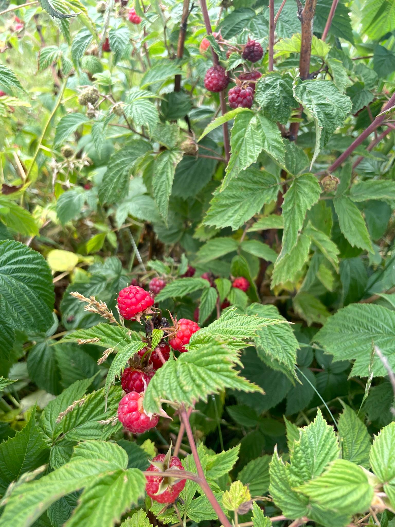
### I'm curious how wide the ripe red raspberry at [158, 479] is.
a) 1.5 inches b) 0.7 inches
b) 0.7 inches

### I'm curious how wide the green leaf at [195, 377] is.
a) 0.5 inches b) 1.1 inches
b) 1.1 inches

### Which is at less depth: the thorny stem at [46, 128] or the ripe red raspberry at [158, 479]?
a) the thorny stem b) the ripe red raspberry
b) the ripe red raspberry

### The green leaf at [195, 377] is how far from the ripe red raspberry at [158, 479]?
a) 3.9 inches b) 6.3 inches c) 2.4 inches
c) 2.4 inches

